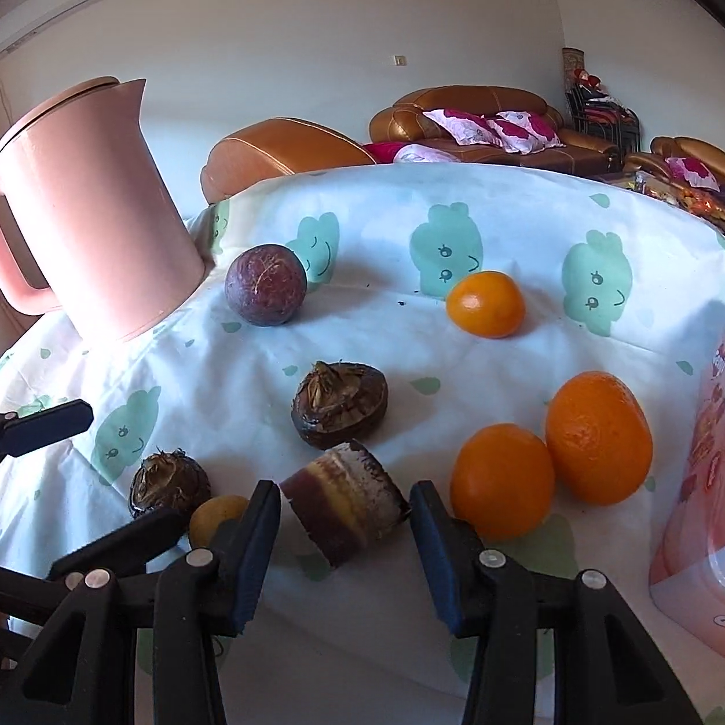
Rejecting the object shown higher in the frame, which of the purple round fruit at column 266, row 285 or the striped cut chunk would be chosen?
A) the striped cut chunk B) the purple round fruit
A) the striped cut chunk

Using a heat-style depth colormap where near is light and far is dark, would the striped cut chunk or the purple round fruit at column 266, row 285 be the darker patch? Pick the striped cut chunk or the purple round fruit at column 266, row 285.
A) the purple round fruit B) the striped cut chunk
A) the purple round fruit

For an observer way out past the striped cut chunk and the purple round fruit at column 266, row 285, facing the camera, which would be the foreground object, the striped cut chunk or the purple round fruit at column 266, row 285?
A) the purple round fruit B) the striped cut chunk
A) the purple round fruit

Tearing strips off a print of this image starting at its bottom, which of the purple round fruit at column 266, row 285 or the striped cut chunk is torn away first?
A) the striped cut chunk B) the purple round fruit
A) the striped cut chunk

